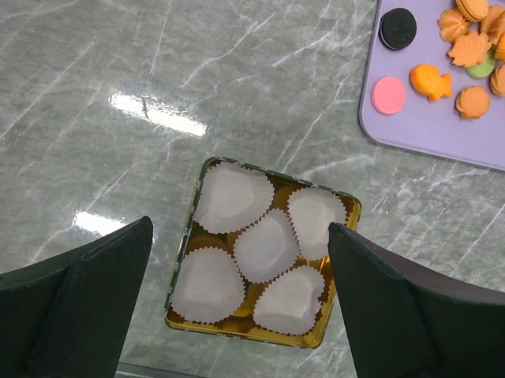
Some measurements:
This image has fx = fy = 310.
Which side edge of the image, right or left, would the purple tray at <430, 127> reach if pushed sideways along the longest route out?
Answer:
left
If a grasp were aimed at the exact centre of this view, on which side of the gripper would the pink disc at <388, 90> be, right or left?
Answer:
right
